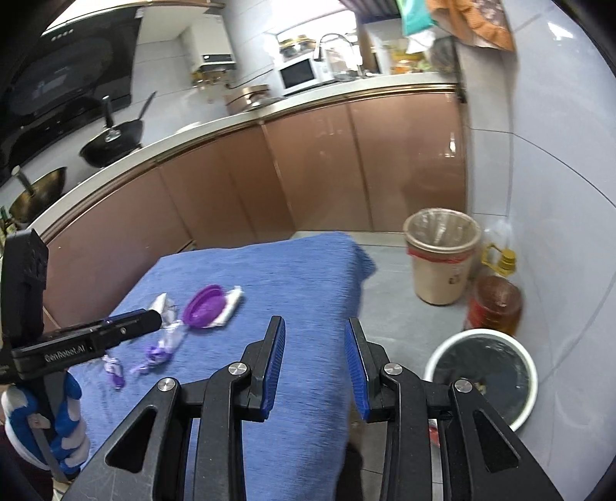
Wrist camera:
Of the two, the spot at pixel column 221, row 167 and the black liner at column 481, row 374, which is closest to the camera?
The black liner at column 481, row 374 is closest.
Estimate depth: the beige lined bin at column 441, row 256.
65.0 centimetres from the camera.
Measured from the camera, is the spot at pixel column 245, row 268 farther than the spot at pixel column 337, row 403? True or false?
True
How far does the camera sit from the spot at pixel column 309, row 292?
It's 34.5 centimetres away.
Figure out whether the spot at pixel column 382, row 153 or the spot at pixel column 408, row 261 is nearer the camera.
It's the spot at pixel column 382, row 153.
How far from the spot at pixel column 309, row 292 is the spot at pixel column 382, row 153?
About 80.7 centimetres.
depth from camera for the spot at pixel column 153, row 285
The depth is 51.0 centimetres.
